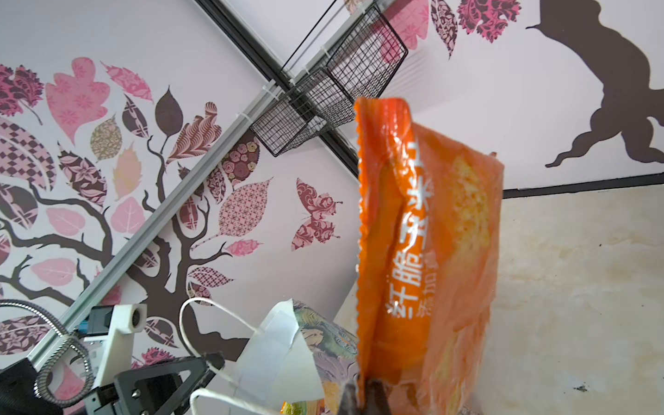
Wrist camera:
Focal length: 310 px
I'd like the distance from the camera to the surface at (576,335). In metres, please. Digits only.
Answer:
0.356
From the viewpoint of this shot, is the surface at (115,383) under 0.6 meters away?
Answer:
Yes.
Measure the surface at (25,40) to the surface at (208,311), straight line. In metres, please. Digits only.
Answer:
0.557
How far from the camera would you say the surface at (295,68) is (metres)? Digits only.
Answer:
0.752
